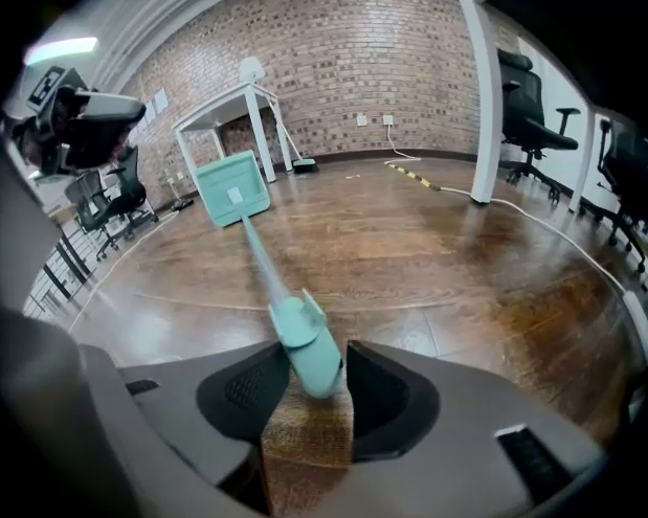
Operator: camera to the pan @ (231, 187) longer than camera to point (387, 220)? Reply YES or NO.
Robot: YES
Operator: I want to know how far point (320, 252) is from the camera. Answer in a sentence.
Robot: The camera is 30.2 centimetres from point (320, 252).
Operator: what is distance of point (353, 179) to the camera
Answer in a sentence.
Robot: Point (353, 179) sits about 75.7 centimetres away.
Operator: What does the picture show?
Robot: A gripper holds a teal dustpan by its handle above a shiny brown floor, with a white table, a brick wall and black office chairs in the background.
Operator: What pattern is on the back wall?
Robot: Brick pattern
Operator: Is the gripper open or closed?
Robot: Closed around a handle
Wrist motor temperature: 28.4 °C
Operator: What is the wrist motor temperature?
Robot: 28.4 °C
